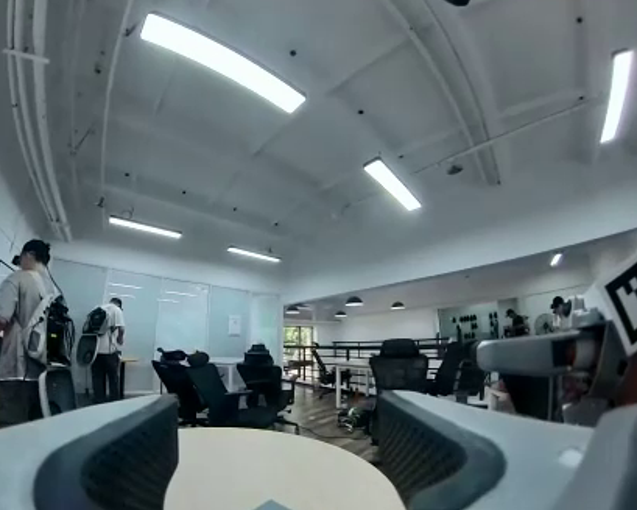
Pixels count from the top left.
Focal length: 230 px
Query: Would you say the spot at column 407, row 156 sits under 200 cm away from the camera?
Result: No
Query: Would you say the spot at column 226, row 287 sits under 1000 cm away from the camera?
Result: Yes
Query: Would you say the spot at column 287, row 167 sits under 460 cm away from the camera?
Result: Yes
